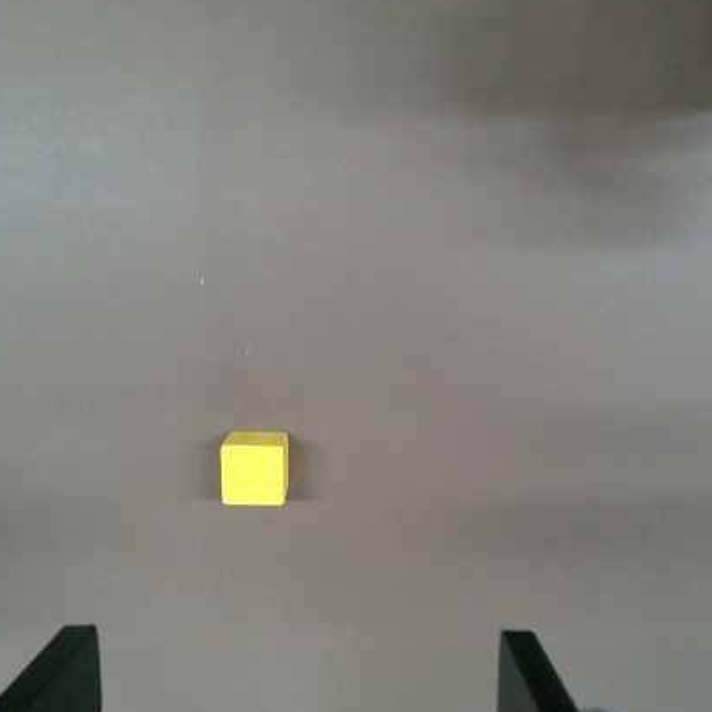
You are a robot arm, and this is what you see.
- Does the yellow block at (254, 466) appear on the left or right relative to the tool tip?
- left
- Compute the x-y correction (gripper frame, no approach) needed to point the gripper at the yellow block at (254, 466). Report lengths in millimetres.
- left: 62mm / down: 36mm
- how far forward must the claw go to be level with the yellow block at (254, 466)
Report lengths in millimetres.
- 372mm
